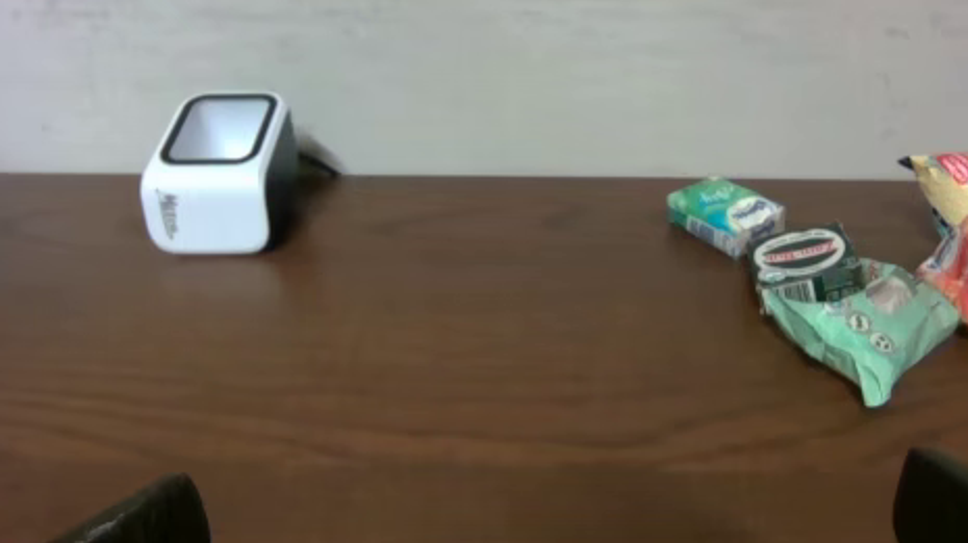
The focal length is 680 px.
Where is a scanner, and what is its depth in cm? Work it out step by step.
Pixel: (219, 173)
Edges: (144, 173), (296, 173)
Apparent size = 296 - 144 = 152 px
True size ≈ 10.8 cm
Depth = focal length · true size / apparent size = 680 · 10.8 / 152 = 48.3 cm
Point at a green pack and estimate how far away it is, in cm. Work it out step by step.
Pixel: (727, 217)
Edges: (708, 245), (740, 186)
Apparent size = √((740 - 708)² + (245 - 186)²) = 67 px
True size ≈ 5.4 cm
Depth = focal length · true size / apparent size = 680 · 5.4 / 67 = 54.8 cm
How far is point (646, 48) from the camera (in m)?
0.56
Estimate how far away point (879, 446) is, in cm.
34.0
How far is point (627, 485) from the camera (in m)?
0.32
